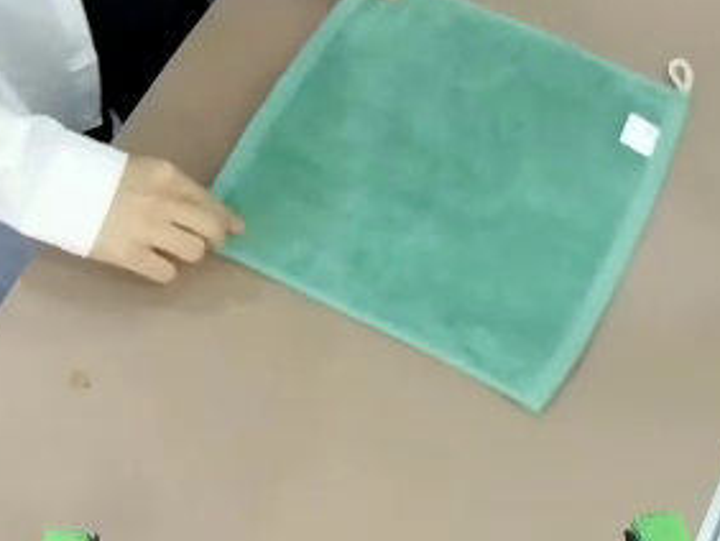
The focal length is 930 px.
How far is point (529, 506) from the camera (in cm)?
68.6
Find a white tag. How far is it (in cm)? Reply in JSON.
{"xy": [642, 133], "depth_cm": 80.5}
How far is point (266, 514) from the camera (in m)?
0.689
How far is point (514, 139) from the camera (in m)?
0.804
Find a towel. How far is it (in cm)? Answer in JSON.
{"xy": [450, 174], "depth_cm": 79.3}
